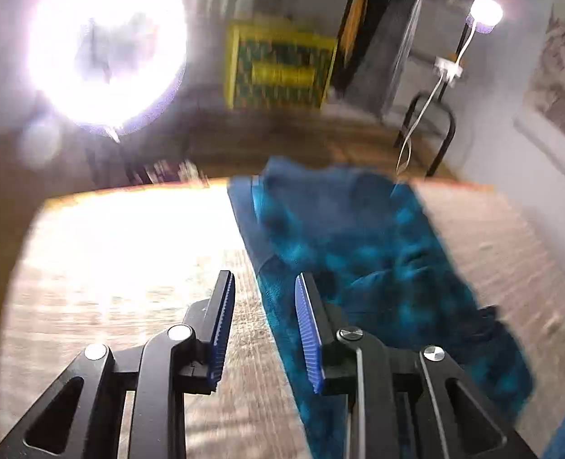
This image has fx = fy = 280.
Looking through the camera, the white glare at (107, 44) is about 26.5 cm away.
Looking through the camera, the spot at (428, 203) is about 54.9 cm away.
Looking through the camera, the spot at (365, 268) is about 37.3 cm away.
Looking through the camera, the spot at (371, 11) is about 62.2 cm away.
